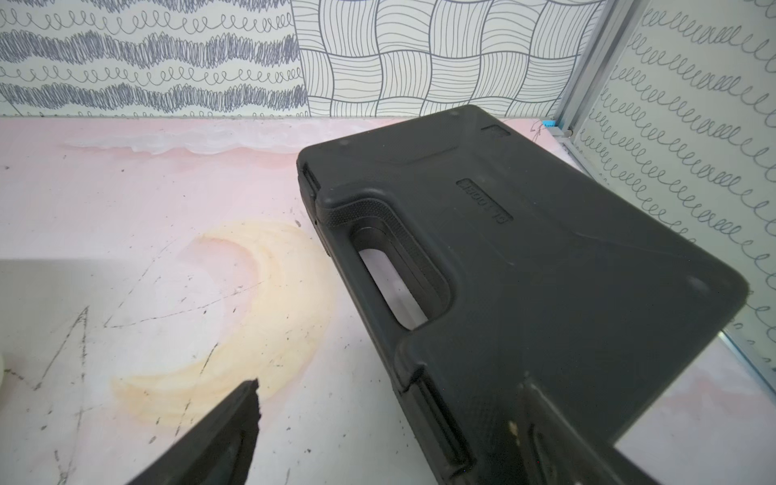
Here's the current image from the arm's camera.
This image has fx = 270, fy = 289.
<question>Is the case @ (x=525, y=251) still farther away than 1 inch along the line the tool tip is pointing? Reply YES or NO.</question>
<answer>YES</answer>
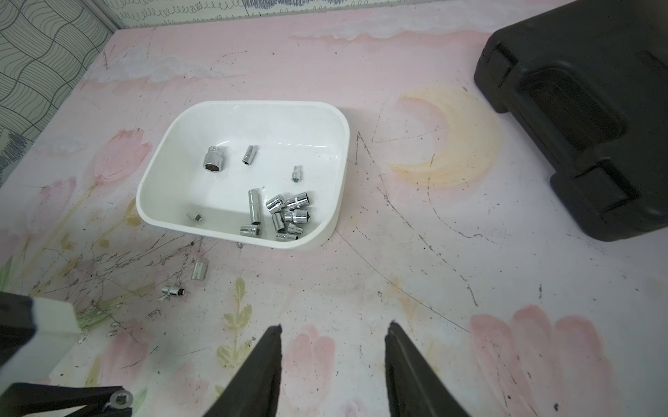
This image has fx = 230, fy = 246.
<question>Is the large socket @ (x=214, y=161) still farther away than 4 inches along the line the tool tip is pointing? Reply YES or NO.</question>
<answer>YES</answer>
